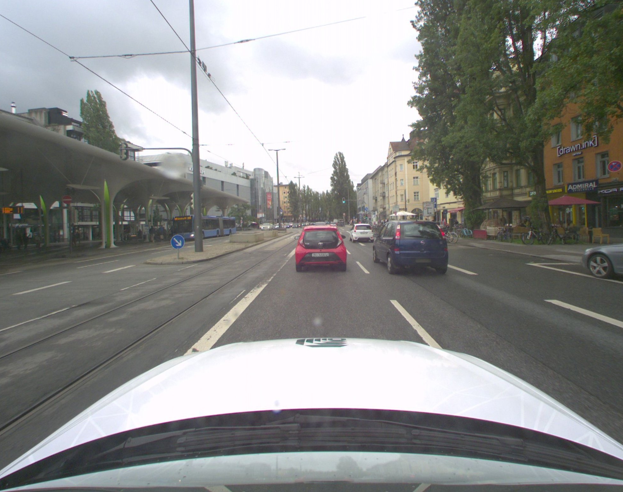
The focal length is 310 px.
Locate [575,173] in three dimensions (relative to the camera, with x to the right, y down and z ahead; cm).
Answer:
(2122, -576, 2393)

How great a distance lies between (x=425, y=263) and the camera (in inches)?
323

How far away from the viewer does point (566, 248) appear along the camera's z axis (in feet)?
47.8

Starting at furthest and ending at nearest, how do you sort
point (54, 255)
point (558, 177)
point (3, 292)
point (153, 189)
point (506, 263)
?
point (153, 189) > point (558, 177) > point (54, 255) > point (506, 263) > point (3, 292)

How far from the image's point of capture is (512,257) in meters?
12.7

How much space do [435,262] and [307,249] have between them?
3.59 m

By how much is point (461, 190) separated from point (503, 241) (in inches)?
319

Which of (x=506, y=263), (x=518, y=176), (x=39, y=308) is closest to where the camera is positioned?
(x=39, y=308)

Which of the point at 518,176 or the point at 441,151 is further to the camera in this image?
the point at 518,176

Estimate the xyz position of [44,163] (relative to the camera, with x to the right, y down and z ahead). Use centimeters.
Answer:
(-1999, -618, 2298)

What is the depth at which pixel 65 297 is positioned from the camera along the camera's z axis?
7.00 m

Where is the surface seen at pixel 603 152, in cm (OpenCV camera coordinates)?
(2128, -676, 2157)

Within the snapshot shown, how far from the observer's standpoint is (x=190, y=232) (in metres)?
35.2

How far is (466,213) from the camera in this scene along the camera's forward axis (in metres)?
25.9

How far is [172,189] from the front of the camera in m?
36.5

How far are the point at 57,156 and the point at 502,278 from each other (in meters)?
28.6

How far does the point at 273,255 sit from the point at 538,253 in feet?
39.7

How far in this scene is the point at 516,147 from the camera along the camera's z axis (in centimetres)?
1723

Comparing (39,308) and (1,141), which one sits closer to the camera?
(39,308)

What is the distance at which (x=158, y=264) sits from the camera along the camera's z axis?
12378mm

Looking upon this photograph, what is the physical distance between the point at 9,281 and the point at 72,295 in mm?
5186

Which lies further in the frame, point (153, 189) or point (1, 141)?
point (153, 189)

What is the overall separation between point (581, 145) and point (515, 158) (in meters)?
10.6
